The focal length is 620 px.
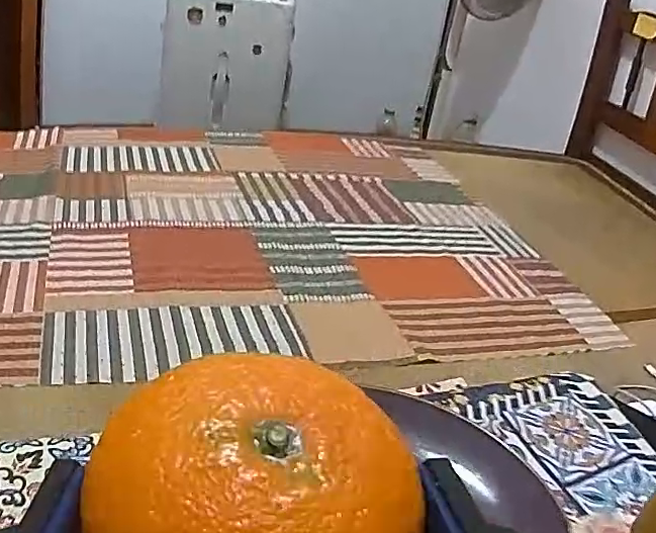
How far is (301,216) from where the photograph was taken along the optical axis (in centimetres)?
99.5

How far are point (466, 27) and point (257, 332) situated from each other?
176.1 cm

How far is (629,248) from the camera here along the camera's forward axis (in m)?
1.199

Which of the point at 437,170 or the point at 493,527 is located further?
the point at 437,170

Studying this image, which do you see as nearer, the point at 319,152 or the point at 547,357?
the point at 547,357

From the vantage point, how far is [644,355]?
83.1 cm

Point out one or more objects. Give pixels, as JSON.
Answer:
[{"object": "plate", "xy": [498, 507]}]

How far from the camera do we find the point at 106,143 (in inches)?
45.43

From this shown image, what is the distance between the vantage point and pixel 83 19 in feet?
5.957

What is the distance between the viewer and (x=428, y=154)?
4.740 feet

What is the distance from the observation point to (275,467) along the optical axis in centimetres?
9.2

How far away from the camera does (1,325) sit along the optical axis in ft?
2.055

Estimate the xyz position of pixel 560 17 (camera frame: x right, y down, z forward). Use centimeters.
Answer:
(75.3, -79.2, 177.3)

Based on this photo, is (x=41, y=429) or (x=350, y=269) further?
(x=350, y=269)

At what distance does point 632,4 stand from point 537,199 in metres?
0.741

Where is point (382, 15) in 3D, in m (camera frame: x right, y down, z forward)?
(0.216, -0.917, 2.147)

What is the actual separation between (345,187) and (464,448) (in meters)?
0.880

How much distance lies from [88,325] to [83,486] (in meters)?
0.605
